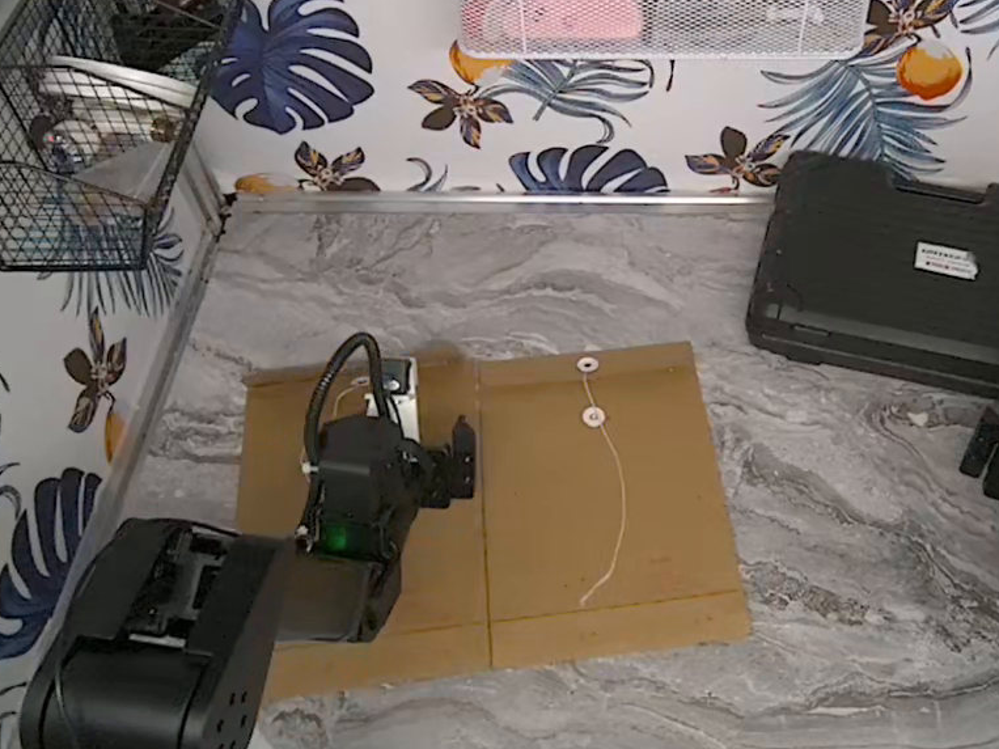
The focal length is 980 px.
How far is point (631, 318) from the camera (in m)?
1.132
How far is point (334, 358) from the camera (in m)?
0.701
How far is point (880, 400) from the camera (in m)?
1.059
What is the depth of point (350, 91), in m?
1.158
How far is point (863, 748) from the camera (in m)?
0.836
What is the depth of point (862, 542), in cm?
95.8
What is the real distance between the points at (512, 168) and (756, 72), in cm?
33.6
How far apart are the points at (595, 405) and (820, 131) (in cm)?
45.1
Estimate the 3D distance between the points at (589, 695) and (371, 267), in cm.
57.5
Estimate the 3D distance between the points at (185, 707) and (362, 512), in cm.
28.4
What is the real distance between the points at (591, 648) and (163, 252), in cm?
71.0
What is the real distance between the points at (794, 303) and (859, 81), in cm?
29.3
